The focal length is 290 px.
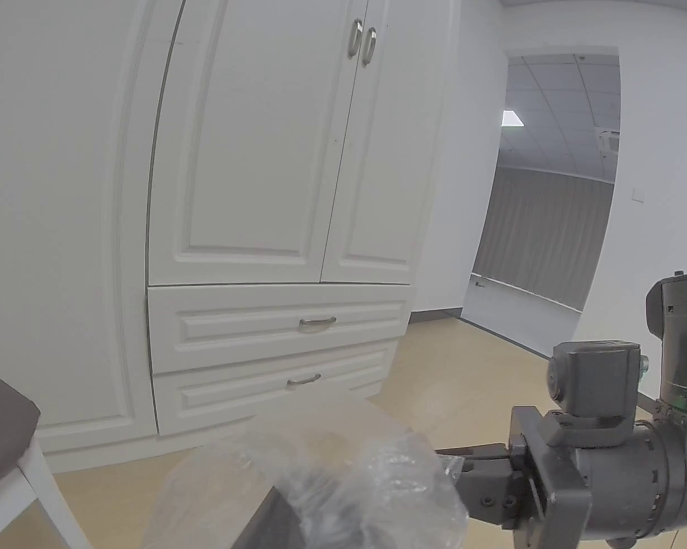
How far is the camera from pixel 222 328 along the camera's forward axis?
563mm

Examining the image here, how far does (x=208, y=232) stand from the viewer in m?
0.515

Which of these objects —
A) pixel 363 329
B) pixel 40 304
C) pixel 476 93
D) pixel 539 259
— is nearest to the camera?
pixel 40 304

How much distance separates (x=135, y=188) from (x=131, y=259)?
4.89 inches

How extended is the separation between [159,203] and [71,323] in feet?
0.879

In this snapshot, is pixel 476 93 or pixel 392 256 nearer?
pixel 392 256

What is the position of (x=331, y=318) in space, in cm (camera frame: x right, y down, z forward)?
(-3.1, 11.3, 74.9)

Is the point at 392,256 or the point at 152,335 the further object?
the point at 392,256

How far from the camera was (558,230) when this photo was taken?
532.8cm

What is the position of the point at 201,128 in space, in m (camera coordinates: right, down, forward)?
(-0.242, -0.268, 0.461)

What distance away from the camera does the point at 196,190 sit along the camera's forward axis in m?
0.483

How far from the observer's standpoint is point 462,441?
33.79 inches

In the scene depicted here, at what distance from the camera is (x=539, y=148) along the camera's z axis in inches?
188.18

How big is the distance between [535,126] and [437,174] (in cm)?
475.8

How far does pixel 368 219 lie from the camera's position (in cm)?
77.6

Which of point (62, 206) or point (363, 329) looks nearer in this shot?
point (62, 206)

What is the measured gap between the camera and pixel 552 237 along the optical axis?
540.2 cm

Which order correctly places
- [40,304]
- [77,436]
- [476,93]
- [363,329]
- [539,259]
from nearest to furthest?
[40,304] < [77,436] < [363,329] < [476,93] < [539,259]

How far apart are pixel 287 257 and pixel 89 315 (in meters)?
0.421

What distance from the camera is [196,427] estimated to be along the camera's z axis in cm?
57.9

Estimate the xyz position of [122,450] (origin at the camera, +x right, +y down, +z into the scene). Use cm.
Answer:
(-50.8, 39.3, 46.8)

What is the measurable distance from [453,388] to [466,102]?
1895 mm

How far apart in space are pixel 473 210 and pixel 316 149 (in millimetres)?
1985
